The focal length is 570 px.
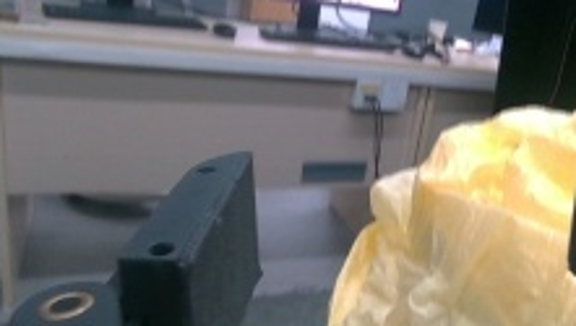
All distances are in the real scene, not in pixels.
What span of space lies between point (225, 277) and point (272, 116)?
151.1cm

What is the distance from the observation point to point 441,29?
82.55 inches

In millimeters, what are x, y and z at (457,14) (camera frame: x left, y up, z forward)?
(-1537, 1347, 4967)

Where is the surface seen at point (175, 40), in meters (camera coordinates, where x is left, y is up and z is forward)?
(0.287, 0.321, 1.526)

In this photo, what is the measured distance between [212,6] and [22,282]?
1172 mm

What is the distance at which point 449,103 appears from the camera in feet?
5.646

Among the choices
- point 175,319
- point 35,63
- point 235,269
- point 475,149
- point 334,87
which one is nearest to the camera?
point 175,319

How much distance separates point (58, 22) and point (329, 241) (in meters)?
1.120

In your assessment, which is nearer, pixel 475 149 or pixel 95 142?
pixel 475 149

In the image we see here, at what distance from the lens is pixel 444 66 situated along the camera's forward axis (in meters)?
1.678

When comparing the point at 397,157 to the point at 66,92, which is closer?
the point at 66,92

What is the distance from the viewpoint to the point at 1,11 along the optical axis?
54.42 inches

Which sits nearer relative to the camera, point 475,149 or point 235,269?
point 235,269

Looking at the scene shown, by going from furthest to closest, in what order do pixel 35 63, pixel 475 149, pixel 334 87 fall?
pixel 334 87
pixel 35 63
pixel 475 149

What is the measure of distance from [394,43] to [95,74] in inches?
37.02

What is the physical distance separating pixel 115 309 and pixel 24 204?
1.897m

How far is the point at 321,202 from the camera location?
7.763 ft

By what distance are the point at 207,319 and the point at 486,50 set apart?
216.4cm

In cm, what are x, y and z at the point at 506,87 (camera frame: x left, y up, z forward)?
(-58.4, 20.2, 144.8)

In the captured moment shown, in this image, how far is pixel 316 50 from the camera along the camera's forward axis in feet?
5.357

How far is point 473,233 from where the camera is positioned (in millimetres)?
157

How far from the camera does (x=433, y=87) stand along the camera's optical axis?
66.35 inches

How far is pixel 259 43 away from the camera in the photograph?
5.346 ft
